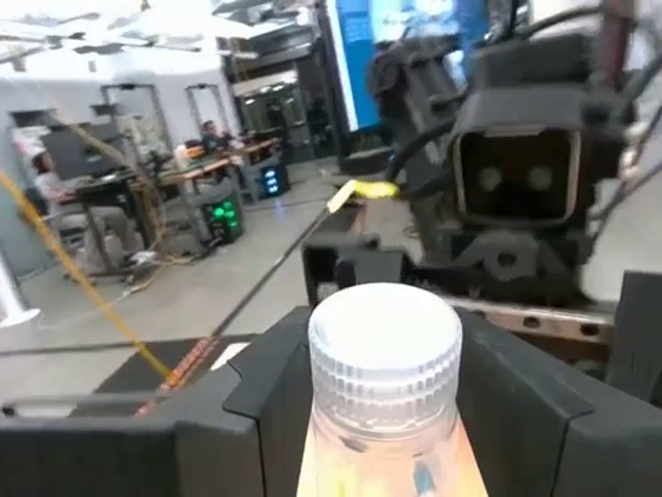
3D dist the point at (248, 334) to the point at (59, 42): 4.45 metres.
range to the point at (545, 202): 0.18 metres.
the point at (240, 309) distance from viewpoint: 3.08 metres.
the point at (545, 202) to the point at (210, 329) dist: 2.91 metres.
